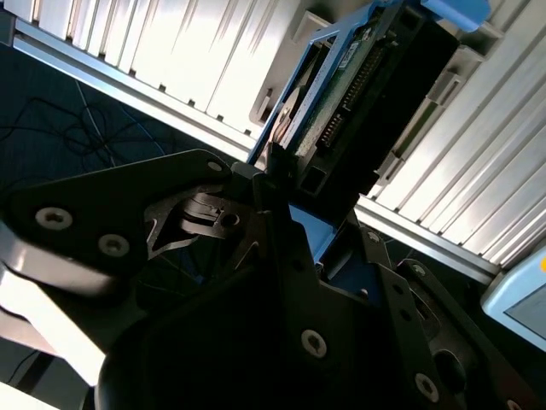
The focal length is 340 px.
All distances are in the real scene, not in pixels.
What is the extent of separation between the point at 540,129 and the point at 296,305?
496 millimetres

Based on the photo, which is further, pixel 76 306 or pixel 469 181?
pixel 469 181

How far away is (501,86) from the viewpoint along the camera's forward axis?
0.401m

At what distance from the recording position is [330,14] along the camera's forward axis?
368 millimetres

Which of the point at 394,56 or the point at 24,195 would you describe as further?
the point at 394,56

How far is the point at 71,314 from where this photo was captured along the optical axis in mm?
65

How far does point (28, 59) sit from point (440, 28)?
1.526 metres

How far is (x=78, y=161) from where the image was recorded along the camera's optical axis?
4.557 feet

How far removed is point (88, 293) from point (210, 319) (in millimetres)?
25

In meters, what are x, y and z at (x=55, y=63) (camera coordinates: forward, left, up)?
(0.411, 0.267, 0.172)

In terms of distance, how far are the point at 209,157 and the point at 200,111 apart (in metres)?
0.343

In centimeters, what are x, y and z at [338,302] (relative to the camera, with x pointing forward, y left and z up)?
(8.9, -1.7, -2.6)

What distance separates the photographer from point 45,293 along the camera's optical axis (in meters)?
0.065

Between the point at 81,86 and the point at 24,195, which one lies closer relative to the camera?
the point at 24,195

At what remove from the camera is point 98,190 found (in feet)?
0.267

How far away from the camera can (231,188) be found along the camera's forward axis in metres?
0.119

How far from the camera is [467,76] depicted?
0.397m

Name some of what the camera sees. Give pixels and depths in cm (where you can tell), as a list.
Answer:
- grey fixture tray [434,91]
- disk [367,95]: 11.5 cm
